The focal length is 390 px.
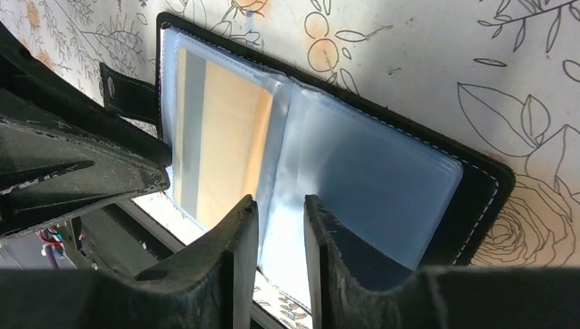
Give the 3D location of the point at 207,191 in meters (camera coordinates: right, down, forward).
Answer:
(-0.041, 0.013, 0.190)

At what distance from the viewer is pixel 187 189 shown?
20.0cm

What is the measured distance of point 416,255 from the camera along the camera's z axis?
0.125m

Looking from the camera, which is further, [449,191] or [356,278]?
[449,191]

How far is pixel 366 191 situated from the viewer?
131mm

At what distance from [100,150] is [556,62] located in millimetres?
162

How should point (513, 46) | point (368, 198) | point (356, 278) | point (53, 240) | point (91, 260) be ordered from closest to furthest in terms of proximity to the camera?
point (356, 278) < point (513, 46) < point (368, 198) < point (91, 260) < point (53, 240)

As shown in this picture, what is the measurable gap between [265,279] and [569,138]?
143mm

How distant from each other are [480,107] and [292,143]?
0.066 m

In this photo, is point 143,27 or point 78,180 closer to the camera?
point 78,180

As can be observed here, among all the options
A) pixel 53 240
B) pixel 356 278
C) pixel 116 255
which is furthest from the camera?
pixel 53 240

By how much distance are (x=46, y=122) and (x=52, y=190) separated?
0.036 m

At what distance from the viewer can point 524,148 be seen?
4.03 inches

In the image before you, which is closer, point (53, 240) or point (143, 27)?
point (143, 27)

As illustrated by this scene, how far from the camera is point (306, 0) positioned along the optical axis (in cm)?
12.8

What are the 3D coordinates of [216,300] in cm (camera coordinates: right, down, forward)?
(-1.3, 2.4, 6.9)

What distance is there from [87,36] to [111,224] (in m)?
0.145

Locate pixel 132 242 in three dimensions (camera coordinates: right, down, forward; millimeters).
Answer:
(-118, 59, 288)

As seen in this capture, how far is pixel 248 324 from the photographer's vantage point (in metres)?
0.123

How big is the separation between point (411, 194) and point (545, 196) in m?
0.035

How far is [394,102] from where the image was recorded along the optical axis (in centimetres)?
12.1

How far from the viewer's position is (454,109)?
0.361ft

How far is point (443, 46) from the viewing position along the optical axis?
106mm
